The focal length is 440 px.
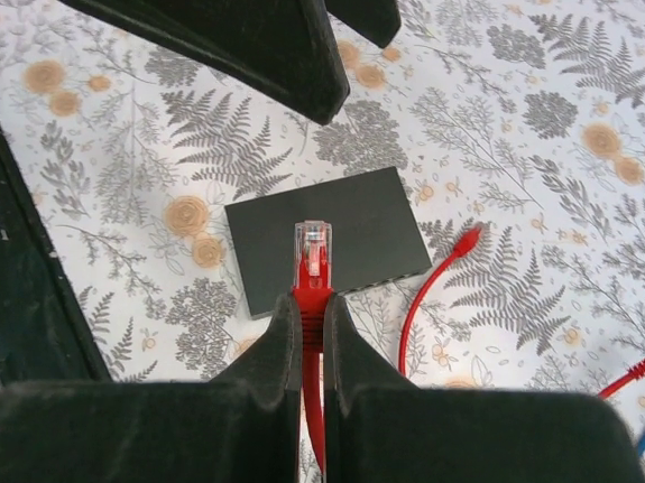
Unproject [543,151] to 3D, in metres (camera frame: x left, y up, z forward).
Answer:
(-0.226, 0.092, 0.450)

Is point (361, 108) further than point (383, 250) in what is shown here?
Yes

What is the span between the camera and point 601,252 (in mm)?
418

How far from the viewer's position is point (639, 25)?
517 mm

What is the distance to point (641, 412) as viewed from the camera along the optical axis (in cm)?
37.1

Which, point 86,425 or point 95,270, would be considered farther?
point 95,270

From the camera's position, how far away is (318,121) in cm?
11.9

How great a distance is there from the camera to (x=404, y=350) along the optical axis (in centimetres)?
35.9

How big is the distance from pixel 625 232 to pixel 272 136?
35.8cm

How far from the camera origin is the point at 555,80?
1.581ft

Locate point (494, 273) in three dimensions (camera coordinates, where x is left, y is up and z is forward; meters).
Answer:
(-0.157, -0.030, 0.403)

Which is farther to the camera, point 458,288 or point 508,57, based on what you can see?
point 508,57

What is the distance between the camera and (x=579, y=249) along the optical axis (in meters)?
0.417

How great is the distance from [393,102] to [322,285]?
0.360 metres

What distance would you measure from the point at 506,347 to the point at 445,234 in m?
0.113

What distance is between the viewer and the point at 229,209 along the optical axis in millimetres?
381

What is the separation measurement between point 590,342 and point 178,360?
1.176ft

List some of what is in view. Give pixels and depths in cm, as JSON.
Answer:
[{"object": "red plug", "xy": [313, 256], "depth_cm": 14.3}]
